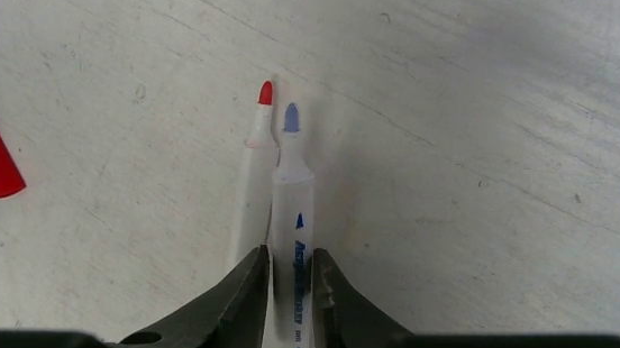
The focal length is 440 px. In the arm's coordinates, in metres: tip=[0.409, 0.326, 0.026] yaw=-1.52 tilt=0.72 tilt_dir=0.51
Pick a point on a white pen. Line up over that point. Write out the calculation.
White pen: pixel (252, 211)
Where the gripper would land: (289, 258)
Offset right in the image ~ -0.011 m
Offset up in the image ~ 0.016 m
Image right, in the arm's axes = (cos(yaw), sin(yaw)) = (cos(-1.52), sin(-1.52)) = (0.051, -0.999)
Image up, in the arm's axes = (-sin(yaw), cos(yaw)) = (0.999, 0.051)
Move = offset right * image right + offset up * image up = -0.011 * (0.051, -0.999) + 0.016 * (0.999, 0.051) = (0.015, 0.012) m
Goal = tip + move = (0.409, 0.326) + (0.015, 0.012) = (0.424, 0.338) m
Length of the move = sqrt(0.015**2 + 0.012**2) = 0.019 m
Lined up already (within 0.02 m)? 0.019 < 0.02, so yes
